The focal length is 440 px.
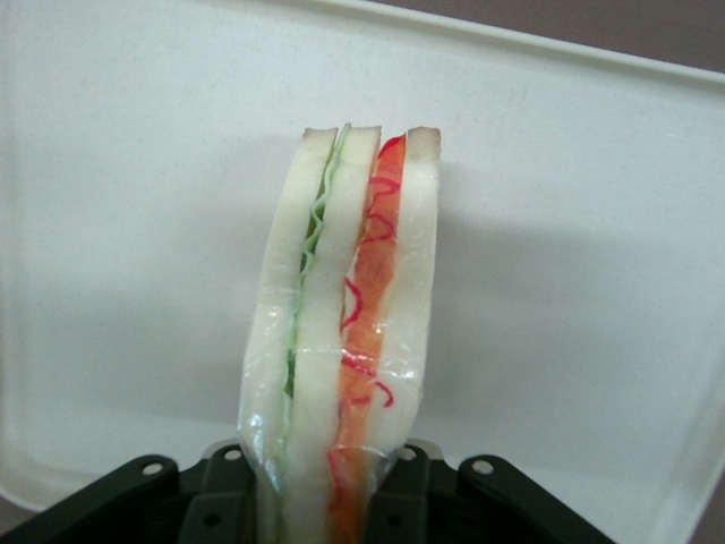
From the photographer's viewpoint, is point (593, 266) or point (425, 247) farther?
point (593, 266)

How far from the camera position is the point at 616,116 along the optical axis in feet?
0.62

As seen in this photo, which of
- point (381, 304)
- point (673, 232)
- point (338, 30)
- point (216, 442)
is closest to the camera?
point (381, 304)

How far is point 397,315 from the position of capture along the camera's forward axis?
111 mm

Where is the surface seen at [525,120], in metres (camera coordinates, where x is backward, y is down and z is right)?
(-0.189, -0.068, 0.069)

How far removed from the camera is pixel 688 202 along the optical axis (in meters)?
0.20

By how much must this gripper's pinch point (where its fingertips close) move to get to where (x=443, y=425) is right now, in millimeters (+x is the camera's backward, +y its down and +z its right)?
(-65, 25, 53)

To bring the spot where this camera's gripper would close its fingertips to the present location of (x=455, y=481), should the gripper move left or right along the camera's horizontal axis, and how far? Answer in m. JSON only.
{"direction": "right", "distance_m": 0.035}

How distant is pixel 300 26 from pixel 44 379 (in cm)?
21.2

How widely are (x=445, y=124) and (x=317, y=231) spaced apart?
3.96 inches

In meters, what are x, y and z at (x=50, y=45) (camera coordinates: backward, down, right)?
(-0.182, -0.096, -0.131)

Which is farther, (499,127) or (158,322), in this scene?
(158,322)

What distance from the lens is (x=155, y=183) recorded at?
19.7 centimetres

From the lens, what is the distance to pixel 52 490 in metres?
0.24

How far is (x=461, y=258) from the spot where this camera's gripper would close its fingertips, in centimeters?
9.4

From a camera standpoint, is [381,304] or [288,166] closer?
[381,304]

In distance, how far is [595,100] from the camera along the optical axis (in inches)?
7.35

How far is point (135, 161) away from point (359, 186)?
12.6cm

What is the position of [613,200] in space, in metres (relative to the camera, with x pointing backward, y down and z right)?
(-0.198, -0.035, 0.112)

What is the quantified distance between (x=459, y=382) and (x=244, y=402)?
13.8 centimetres

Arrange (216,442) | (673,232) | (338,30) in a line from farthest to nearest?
(216,442), (673,232), (338,30)

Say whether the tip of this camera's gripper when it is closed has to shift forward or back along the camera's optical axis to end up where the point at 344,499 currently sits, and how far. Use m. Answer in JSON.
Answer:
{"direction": "back", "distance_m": 0.061}

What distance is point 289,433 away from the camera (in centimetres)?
10.5

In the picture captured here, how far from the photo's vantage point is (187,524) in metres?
0.09

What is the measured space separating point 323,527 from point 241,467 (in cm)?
2.6

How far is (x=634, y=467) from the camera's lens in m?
0.24

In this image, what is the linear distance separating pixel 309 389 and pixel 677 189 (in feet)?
0.63
